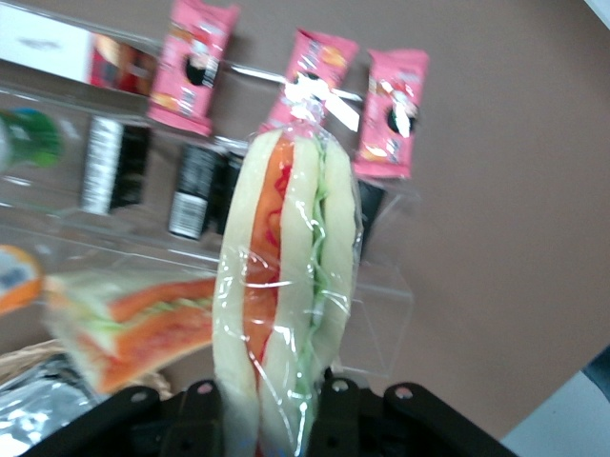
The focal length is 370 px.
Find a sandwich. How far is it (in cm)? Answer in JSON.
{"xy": [289, 252], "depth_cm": 12.1}
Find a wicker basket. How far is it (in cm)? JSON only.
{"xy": [15, 362], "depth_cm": 40.2}
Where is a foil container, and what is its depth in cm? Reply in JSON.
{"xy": [41, 400], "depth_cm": 38.5}
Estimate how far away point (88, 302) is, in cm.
20.9
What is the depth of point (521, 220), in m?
0.44
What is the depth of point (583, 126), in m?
0.42
